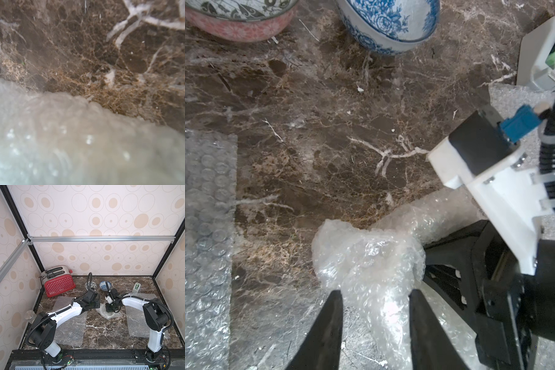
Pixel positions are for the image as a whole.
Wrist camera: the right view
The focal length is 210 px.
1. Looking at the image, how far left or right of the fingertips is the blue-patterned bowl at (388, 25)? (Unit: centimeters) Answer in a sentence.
For the fingers to line up with the blue-patterned bowl at (388, 25), the hand should shift 1.8 centimeters right.
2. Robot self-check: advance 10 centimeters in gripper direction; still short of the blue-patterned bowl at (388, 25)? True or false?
True.
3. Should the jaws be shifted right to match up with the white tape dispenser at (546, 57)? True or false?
True.
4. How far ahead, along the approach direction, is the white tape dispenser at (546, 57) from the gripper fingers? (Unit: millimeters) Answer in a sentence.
Counting only the direction the gripper points, the white tape dispenser at (546, 57) is ahead of the jaw tips by 315 millimeters.
